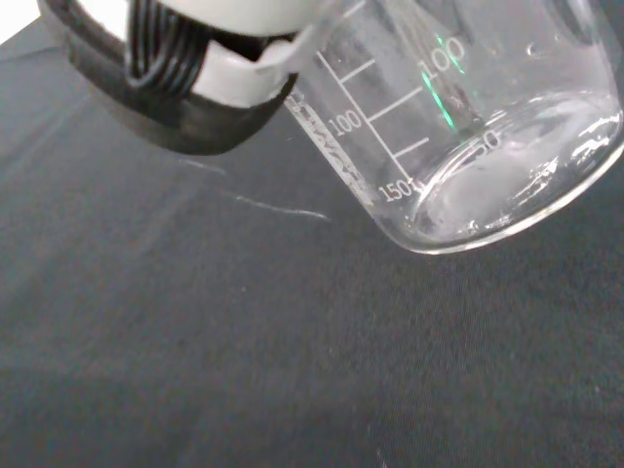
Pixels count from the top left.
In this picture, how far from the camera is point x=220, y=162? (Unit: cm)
around 33.2 centimeters
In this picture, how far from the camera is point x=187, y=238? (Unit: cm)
around 28.6 centimeters
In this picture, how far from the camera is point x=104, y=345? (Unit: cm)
around 24.5 centimeters
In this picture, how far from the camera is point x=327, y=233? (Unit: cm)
around 25.8 centimeters
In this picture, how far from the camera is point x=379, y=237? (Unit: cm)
around 24.5 centimeters
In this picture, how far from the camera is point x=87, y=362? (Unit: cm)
around 24.1 centimeters
